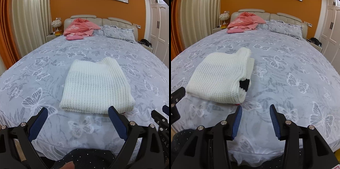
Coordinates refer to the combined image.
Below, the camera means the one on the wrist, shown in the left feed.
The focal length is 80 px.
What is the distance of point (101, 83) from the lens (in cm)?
24.6

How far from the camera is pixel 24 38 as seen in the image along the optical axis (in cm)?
102.4

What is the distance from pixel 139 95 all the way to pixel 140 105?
54 millimetres

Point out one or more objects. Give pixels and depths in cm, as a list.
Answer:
- folded white sweater (95,88): 23.6 cm
- bed (25,80): 33.4 cm

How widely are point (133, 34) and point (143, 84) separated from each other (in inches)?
70.24

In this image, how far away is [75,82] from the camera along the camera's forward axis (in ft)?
0.80

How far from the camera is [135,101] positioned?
261 millimetres

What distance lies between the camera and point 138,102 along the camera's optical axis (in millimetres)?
256

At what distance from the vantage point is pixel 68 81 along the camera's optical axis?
0.823ft

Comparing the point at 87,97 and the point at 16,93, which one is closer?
the point at 87,97

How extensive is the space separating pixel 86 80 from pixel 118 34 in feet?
4.78

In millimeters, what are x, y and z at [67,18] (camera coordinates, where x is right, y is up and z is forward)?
(-372, 1662, 1481)

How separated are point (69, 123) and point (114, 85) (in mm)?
175

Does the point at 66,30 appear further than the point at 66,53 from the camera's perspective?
Yes

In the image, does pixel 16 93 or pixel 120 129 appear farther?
pixel 16 93

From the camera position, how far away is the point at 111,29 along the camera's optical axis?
47.92 inches

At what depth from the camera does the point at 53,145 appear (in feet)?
0.50

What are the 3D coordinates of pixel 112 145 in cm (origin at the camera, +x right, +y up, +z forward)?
(7.9, -16.0, 15.7)
